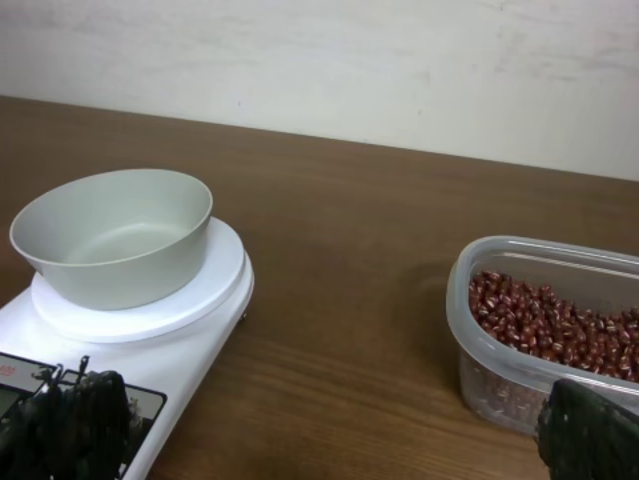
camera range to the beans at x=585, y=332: 24.9 cm
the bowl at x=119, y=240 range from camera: 33.8 cm
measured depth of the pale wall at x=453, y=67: 53.2 cm
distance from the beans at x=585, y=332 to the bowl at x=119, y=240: 32.9 cm
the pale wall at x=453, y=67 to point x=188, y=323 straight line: 44.6 cm
